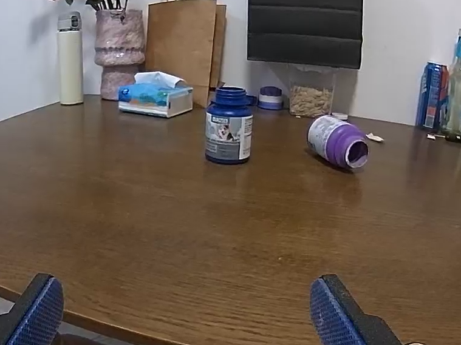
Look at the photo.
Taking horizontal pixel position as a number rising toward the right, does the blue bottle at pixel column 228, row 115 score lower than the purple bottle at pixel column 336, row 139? yes
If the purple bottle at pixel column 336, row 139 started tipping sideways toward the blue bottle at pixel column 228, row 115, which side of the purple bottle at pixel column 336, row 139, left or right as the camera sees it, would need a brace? left
